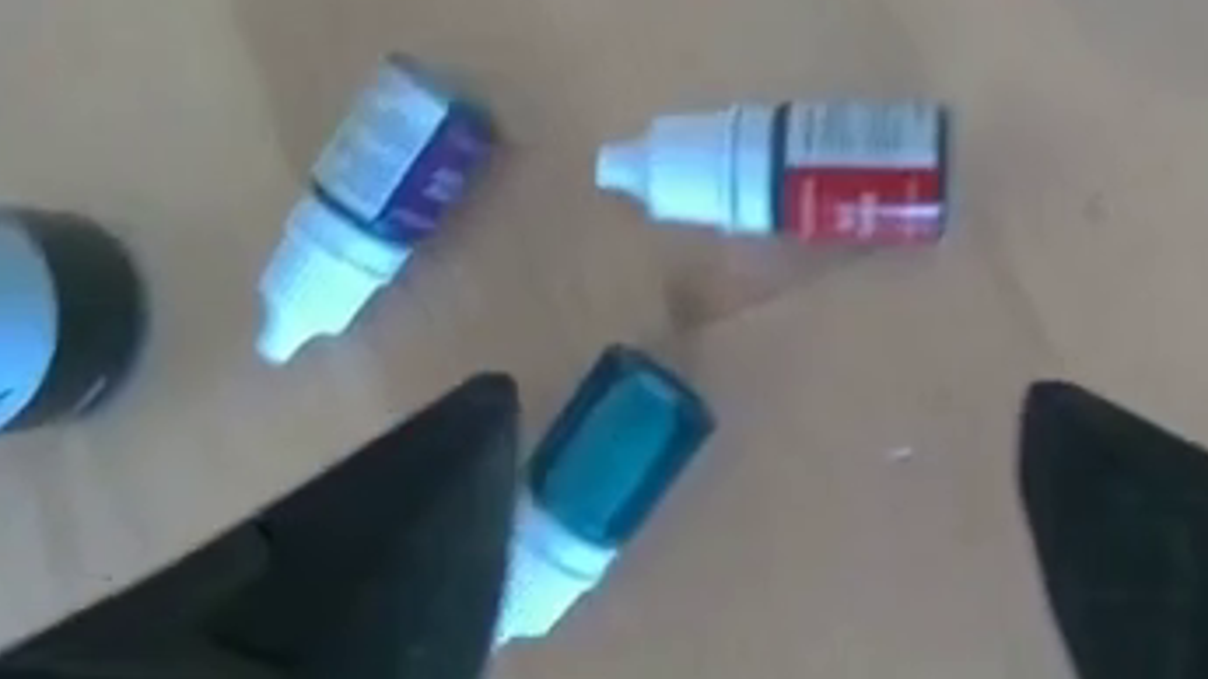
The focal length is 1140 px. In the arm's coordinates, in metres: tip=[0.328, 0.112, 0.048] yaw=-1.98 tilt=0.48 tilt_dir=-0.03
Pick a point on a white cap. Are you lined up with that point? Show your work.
White cap: at (334, 264)
Going straight down, the gripper lands at: (818, 421)
Offset right in the image ≈ -0.067 m
Offset up in the image ≈ 0.022 m
Image right, in the arm's axes = (cos(yaw), sin(yaw)) = (cos(-1.98), sin(-1.98)) = (-0.398, -0.917)
Image up, in the arm's axes = (-sin(yaw), cos(yaw)) = (0.917, -0.398)
Move = offset right × image right + offset up × image up = -0.067 × (-0.398, -0.917) + 0.022 × (0.917, -0.398) = (0.047, 0.053) m
New position = tip + move = (0.328, 0.112) + (0.047, 0.053) = (0.375, 0.165) m
Distance to move = √(0.047² + 0.053²) = 0.071 m
Lined up (within 0.02 m)? 0.071 ≥ 0.02, so no
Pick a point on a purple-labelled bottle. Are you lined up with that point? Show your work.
Purple-labelled bottle: at (411, 148)
Going straight down, the gripper lands at: (818, 421)
Offset right in the image ≈ -0.055 m
Offset up in the image ≈ 0.038 m
Image right, in the arm's axes = (cos(yaw), sin(yaw)) = (cos(-1.98), sin(-1.98)) = (-0.398, -0.917)
Image up, in the arm's axes = (-sin(yaw), cos(yaw)) = (0.917, -0.398)
Move = offset right × image right + offset up × image up = -0.055 × (-0.398, -0.917) + 0.038 × (0.917, -0.398) = (0.057, 0.035) m
New position = tip + move = (0.328, 0.112) + (0.057, 0.035) = (0.385, 0.147) m
Distance to move = √(0.057² + 0.035²) = 0.067 m
Lined up (within 0.02 m)? 0.067 ≥ 0.02, so no
